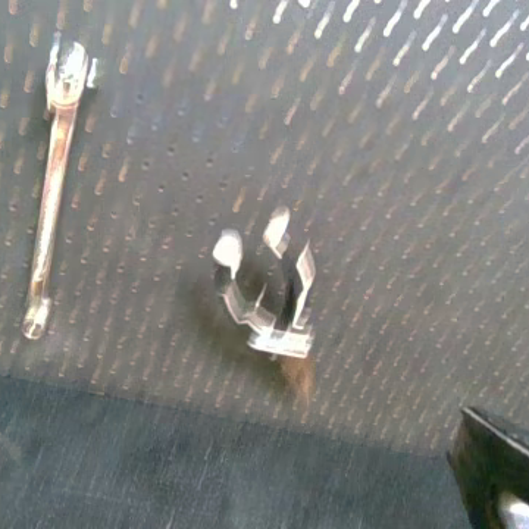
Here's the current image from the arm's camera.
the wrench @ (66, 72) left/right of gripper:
left
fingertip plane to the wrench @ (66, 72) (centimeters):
21.9
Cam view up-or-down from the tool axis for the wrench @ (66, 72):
up
